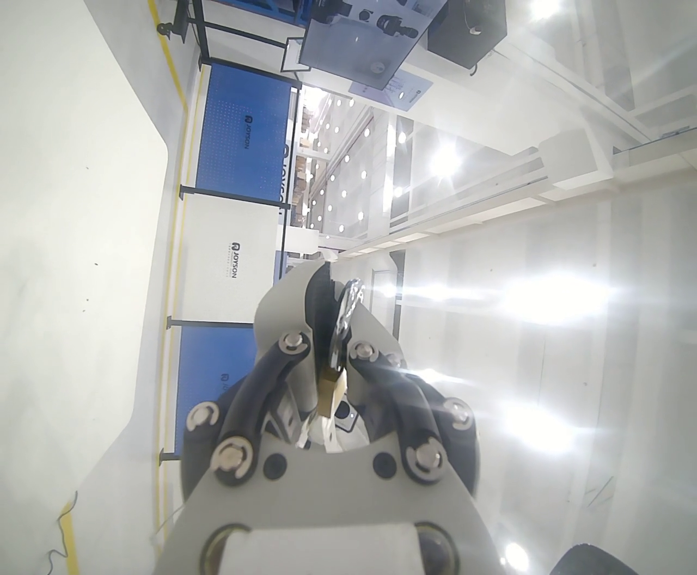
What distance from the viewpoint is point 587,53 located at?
120.03 inches

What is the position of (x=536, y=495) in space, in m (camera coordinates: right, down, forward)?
(3.089, 3.239, 3.748)

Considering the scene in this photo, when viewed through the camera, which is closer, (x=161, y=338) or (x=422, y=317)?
(x=161, y=338)

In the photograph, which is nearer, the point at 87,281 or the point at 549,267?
the point at 87,281

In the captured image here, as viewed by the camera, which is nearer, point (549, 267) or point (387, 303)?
point (549, 267)

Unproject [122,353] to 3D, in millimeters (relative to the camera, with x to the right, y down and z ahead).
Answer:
(-405, 125, 472)

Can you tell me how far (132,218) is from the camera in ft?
1.445

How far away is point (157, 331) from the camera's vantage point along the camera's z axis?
260.2cm

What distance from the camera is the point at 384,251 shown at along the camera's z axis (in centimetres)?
640.7

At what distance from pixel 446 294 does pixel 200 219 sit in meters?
4.343

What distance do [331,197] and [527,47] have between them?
5.374 metres

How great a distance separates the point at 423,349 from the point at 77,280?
5.586 m

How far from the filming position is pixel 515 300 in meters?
4.195

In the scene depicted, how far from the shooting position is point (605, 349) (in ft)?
10.957

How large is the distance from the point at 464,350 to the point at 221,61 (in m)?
5.668

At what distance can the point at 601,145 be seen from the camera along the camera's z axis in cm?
338.7

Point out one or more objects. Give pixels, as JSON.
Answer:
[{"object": "silver shackle", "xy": [344, 314]}]

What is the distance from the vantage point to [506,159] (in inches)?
173.02
